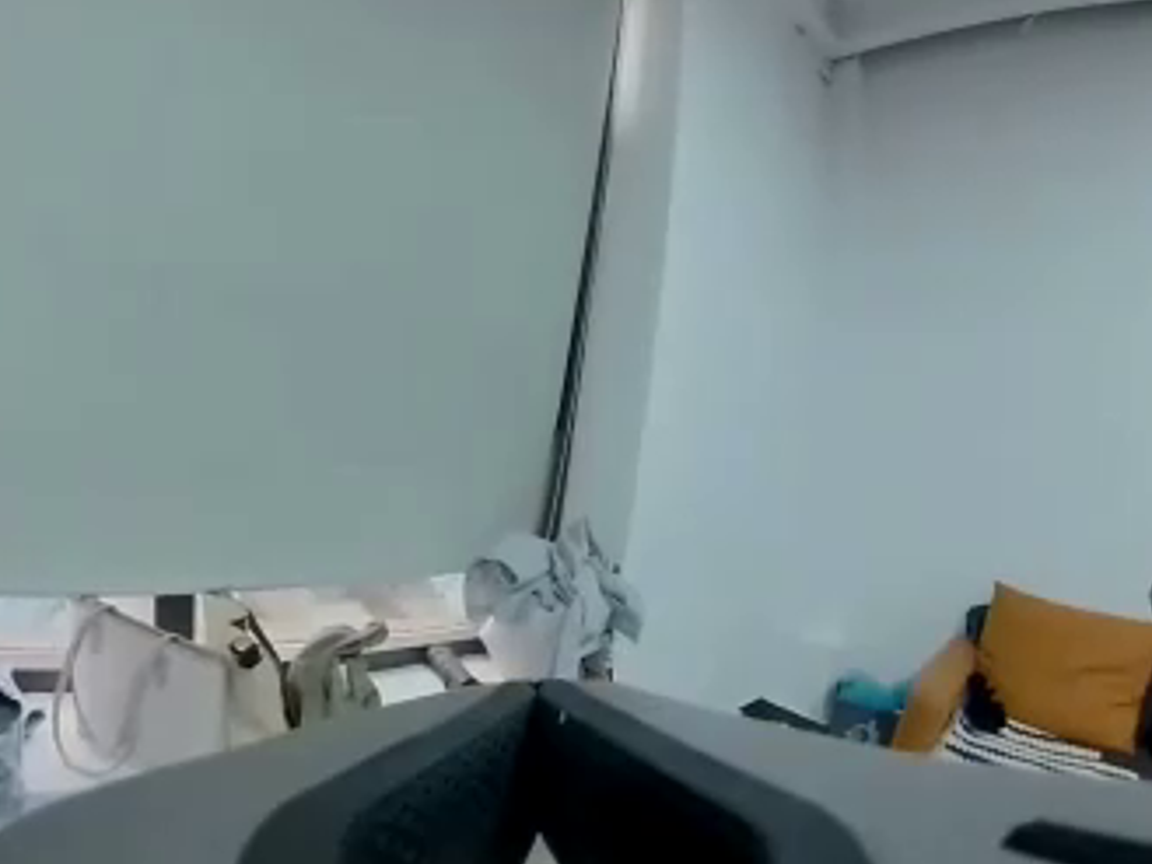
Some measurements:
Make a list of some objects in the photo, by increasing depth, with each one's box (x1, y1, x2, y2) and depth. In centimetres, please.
white handbag: [53, 598, 231, 777], 64.4 cm
grey cloth: [462, 521, 644, 679], 109.1 cm

